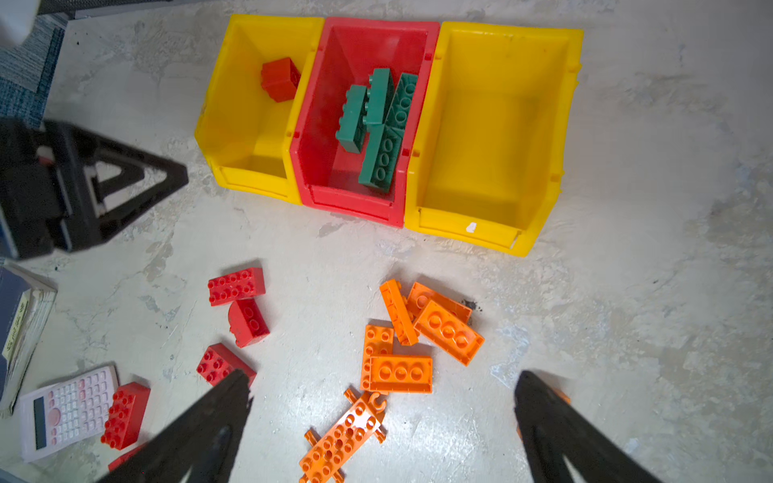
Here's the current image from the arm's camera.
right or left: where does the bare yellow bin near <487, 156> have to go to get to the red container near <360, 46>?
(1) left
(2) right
1
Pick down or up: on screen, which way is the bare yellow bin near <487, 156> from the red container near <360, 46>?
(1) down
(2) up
1
